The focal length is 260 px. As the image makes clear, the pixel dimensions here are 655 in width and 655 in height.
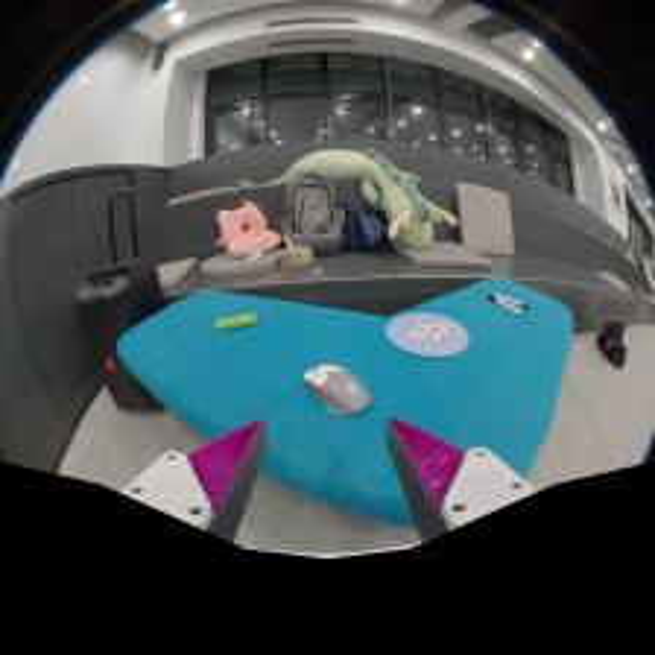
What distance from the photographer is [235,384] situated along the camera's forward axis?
1.454 feet

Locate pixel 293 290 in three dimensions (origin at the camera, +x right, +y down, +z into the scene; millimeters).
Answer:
(-129, -135, 959)

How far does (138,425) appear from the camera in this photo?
77.8 centimetres

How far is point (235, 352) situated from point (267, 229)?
102.9 centimetres

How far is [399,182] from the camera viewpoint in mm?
1140

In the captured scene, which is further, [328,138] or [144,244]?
[328,138]

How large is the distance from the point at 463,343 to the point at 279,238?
3.528 ft

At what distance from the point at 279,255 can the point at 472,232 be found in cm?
118.6

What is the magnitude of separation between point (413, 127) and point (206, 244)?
2.732 metres

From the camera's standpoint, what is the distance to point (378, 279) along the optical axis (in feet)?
3.138

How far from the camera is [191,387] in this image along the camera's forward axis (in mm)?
432

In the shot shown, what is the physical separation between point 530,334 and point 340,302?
0.691m

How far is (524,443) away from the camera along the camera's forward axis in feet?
0.882

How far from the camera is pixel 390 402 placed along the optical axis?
0.393 metres

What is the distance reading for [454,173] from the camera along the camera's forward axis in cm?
173.5

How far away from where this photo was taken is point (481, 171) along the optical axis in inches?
66.92

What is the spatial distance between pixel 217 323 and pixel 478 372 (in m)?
0.613

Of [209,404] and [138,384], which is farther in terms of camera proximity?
[138,384]

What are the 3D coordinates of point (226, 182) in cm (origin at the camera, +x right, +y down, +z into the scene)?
(-80.5, -114.3, 168.7)

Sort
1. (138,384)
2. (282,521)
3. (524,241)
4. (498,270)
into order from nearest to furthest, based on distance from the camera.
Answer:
(282,521) → (138,384) → (498,270) → (524,241)

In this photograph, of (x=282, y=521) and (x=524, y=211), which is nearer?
(x=282, y=521)

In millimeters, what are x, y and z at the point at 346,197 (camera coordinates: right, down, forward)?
(106, -735, 1328)

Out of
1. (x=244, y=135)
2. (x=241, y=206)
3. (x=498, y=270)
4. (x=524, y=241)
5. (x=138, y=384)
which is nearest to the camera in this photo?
(x=138, y=384)
